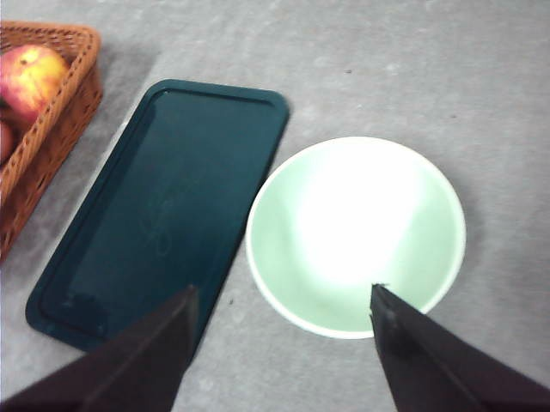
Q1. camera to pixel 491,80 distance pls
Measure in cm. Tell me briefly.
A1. From where the picture was taken, pixel 491,80 is about 34 cm away.

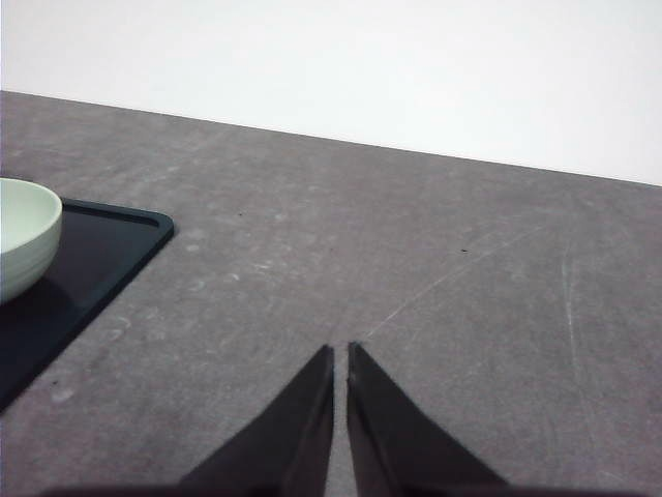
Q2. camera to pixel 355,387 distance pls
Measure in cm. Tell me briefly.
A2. From where the picture was taken, pixel 355,387 is about 10 cm away.

